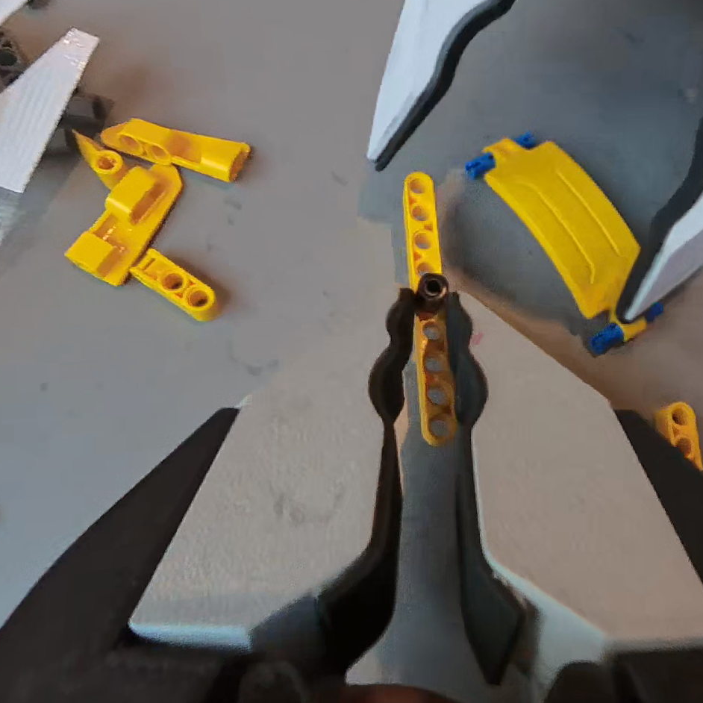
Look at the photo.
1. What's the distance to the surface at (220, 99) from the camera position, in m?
0.189 metres
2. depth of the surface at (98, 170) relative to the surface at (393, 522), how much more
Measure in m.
0.093 metres
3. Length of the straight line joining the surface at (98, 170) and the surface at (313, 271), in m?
0.062 metres
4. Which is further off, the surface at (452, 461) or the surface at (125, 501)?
The surface at (452, 461)
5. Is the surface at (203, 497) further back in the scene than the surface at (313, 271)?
No
